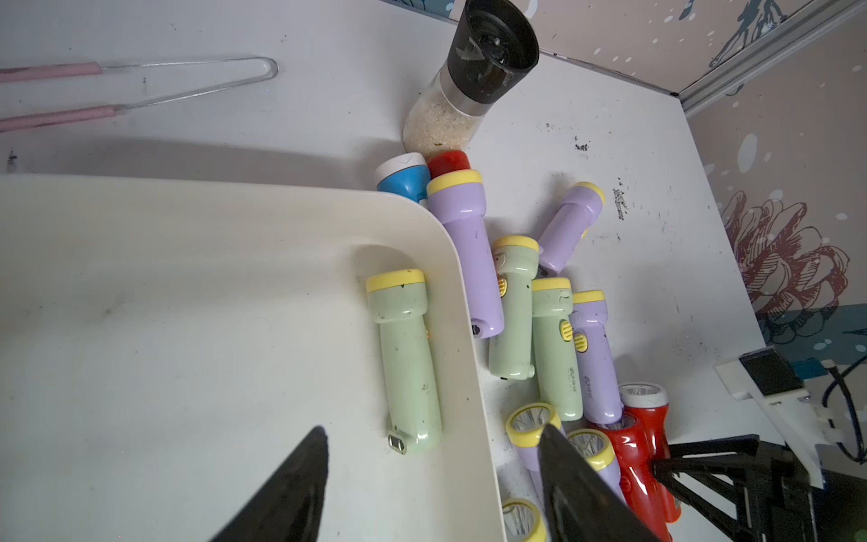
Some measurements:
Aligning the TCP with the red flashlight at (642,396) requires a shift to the right.
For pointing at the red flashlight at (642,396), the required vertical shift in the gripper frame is down.
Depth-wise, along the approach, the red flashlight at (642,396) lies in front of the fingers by 15 cm.
